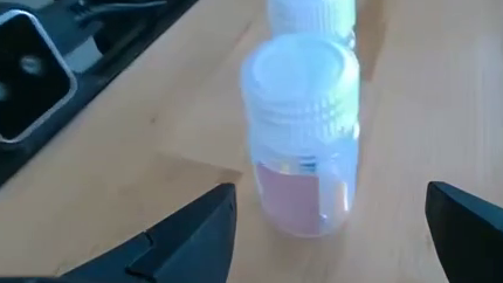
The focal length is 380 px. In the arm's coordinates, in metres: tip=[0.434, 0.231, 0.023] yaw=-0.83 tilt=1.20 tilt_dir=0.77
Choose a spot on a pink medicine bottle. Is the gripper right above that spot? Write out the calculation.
Pink medicine bottle: at (300, 73)
Spot straight below the gripper: (337, 250)
Offset right in the picture ≈ -0.009 m
Offset up in the picture ≈ 0.014 m
Picture right, in the arm's axes = (cos(yaw), sin(yaw)) = (cos(-0.83), sin(-0.83)) = (0.675, -0.738)
Picture up, in the arm's axes = (-sin(yaw), cos(yaw)) = (0.738, 0.675)
Move = offset right × picture right + offset up × picture up = -0.009 × (0.675, -0.738) + 0.014 × (0.738, 0.675) = (0.004, 0.016) m
Target = tip + move = (0.434, 0.231) + (0.004, 0.016) = (0.438, 0.247) m
Distance to move = √(0.004² + 0.016²) = 0.016 m
Lined up (within 0.02 m)? 0.016 < 0.02, so yes
